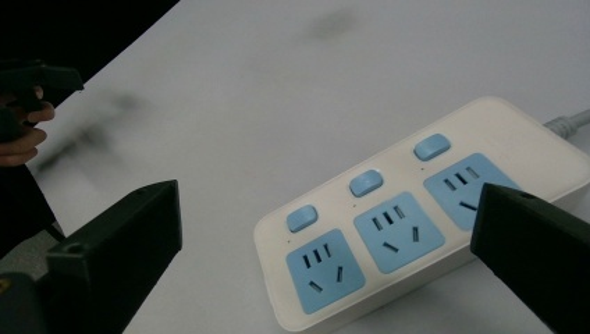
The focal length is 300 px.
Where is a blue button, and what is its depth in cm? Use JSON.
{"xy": [434, 145], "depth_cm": 16.6}
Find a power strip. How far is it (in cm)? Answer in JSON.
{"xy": [372, 234], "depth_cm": 15.4}
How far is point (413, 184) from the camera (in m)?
0.16
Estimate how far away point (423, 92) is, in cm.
22.8
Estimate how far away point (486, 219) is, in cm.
8.7
